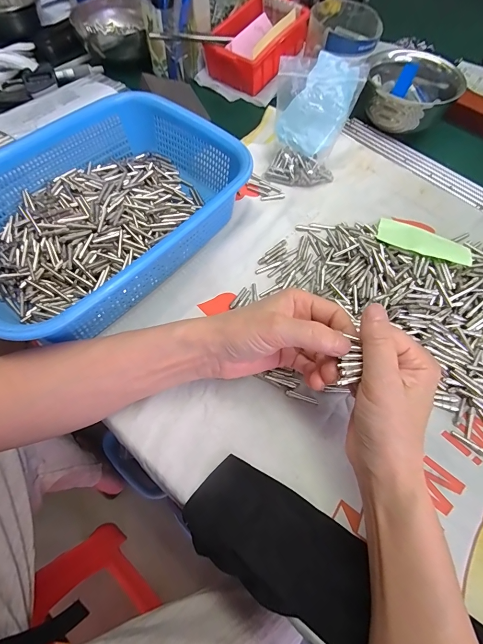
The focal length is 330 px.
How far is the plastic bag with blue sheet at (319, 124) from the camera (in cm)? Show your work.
Endpoints: (325, 51), (305, 186)
True size ≈ 15.9 cm
Size in the image = sqrt((325 - 305)^2 + (186 - 51)^2) = 136 px
Distance = focal length * true size / size in the image = 330 * 15.9 / 136 = 38.6 cm
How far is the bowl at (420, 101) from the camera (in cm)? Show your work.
Endpoints: (362, 90), (466, 90)
True size ≈ 14.3 cm
Size in the image = 466 - 362 = 104 px
Distance = focal length * true size / size in the image = 330 * 14.3 / 104 = 45.4 cm
